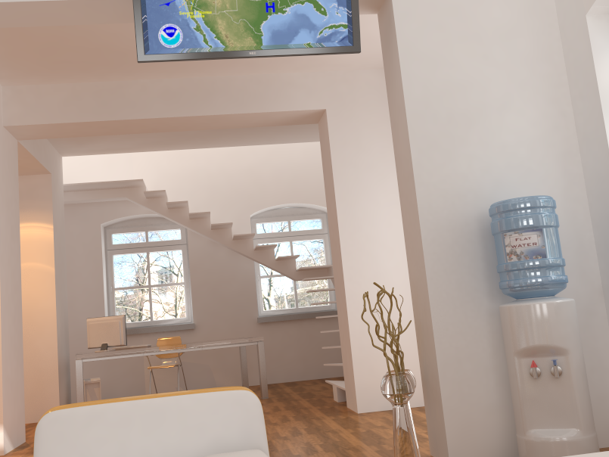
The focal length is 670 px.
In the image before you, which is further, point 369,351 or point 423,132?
point 369,351

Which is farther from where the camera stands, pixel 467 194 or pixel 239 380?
pixel 239 380

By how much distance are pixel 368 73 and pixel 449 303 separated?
136 inches

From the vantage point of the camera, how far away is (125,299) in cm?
1209

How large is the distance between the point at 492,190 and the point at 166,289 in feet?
29.1

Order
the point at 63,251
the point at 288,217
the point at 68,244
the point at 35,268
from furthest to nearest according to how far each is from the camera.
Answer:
the point at 288,217 > the point at 68,244 > the point at 63,251 > the point at 35,268

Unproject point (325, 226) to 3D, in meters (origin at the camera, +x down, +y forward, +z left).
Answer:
(-0.03, 10.99, -0.34)

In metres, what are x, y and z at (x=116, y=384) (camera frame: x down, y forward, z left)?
(2.30, 9.86, 2.78)

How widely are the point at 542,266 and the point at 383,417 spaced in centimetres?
275

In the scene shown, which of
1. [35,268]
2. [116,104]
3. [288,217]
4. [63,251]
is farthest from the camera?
[288,217]

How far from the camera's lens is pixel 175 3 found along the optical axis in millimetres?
4007

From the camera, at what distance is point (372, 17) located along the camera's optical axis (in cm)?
570

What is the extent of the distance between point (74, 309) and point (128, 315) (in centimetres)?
218

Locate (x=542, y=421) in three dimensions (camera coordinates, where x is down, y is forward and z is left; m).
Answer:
(1.05, 3.73, -1.29)

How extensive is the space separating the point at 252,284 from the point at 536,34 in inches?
263

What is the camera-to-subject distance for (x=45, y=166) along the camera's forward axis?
796 cm

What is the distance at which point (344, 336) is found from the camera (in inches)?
265

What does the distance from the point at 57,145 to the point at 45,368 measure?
2783mm

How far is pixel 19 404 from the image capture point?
626cm

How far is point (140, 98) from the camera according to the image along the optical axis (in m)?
6.53

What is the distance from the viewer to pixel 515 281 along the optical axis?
3.83 metres

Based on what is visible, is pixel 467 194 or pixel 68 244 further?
pixel 68 244

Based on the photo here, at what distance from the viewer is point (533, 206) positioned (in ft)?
12.5
